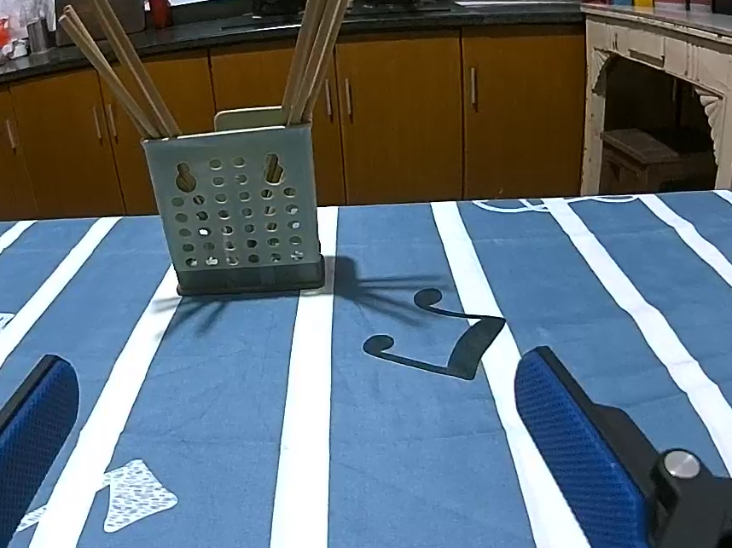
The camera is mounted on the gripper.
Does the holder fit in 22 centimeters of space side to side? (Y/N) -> Y.
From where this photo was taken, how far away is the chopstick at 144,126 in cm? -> 38.5 centimeters.
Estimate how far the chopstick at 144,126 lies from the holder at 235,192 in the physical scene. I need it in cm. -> 8.7 centimeters.
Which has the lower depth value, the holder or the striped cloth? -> The striped cloth.
